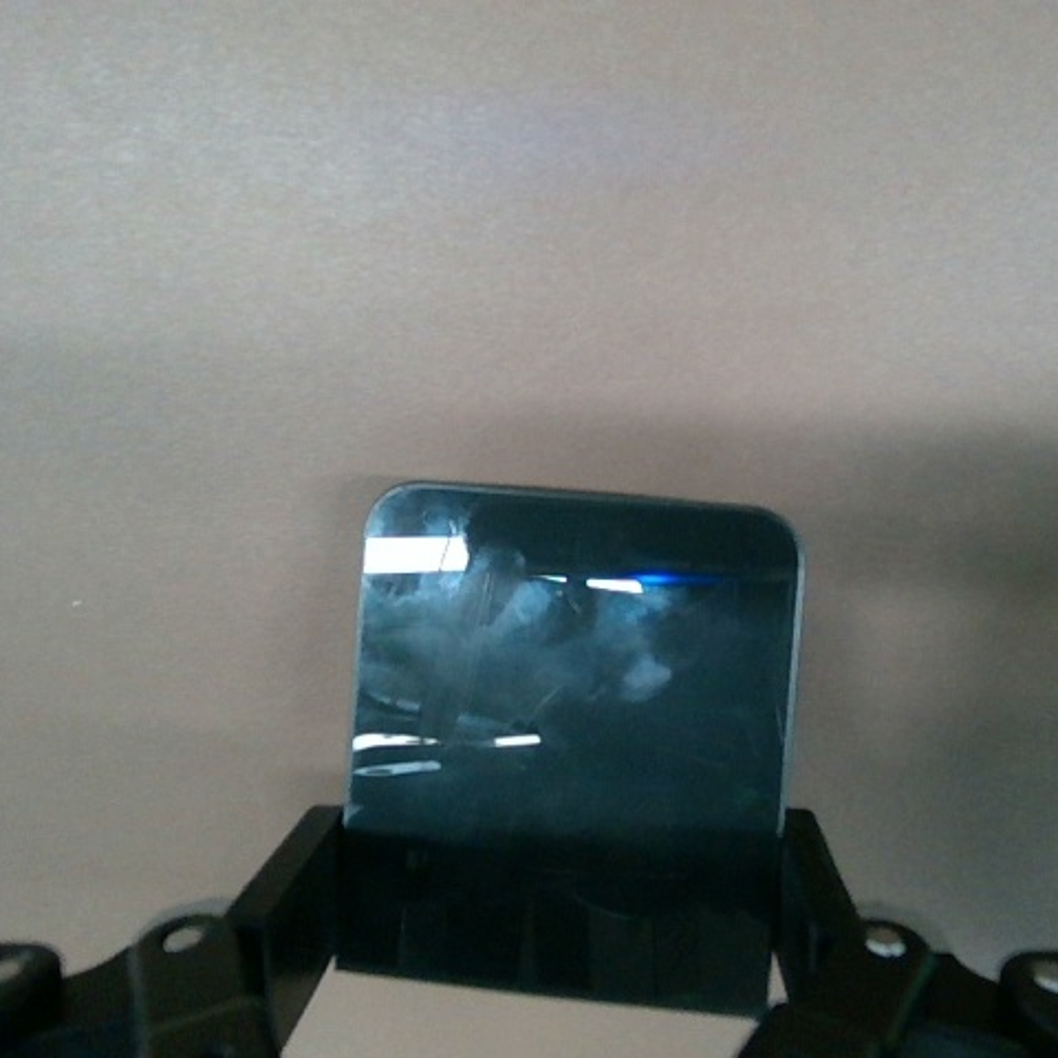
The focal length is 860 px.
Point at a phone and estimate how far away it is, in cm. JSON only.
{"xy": [565, 814], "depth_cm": 13.9}
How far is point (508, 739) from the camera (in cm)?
13.9
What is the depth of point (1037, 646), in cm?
17.1
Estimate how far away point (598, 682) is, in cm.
13.8
